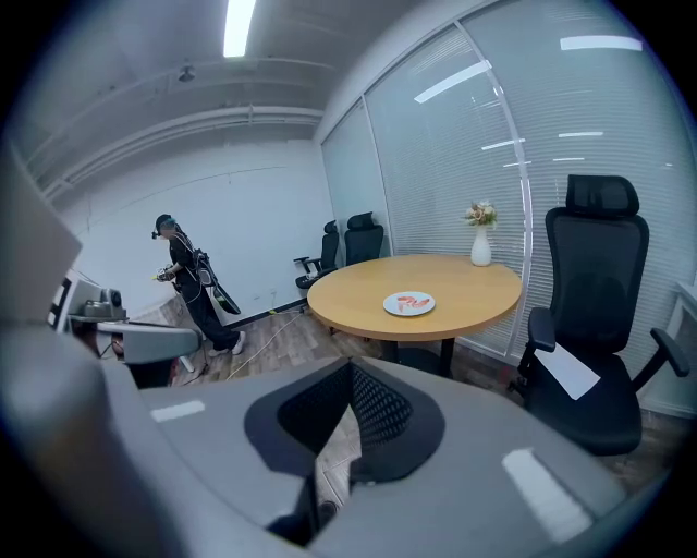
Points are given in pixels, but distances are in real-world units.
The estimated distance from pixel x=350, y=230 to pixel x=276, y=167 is 1.52m.
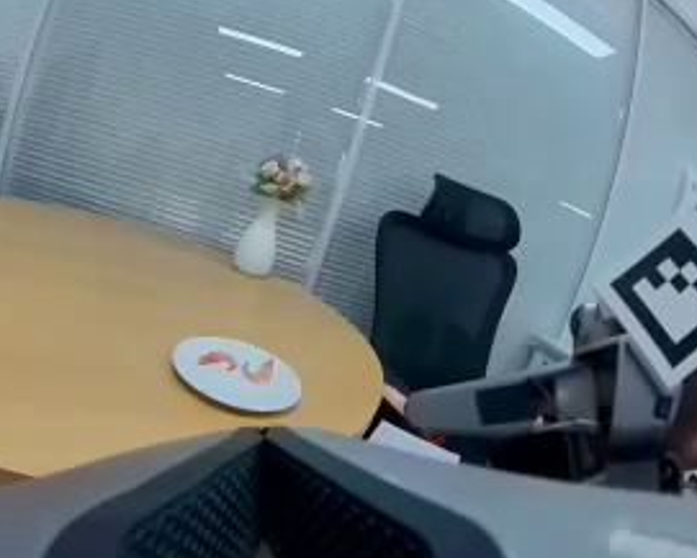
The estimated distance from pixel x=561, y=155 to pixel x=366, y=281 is 0.87m.
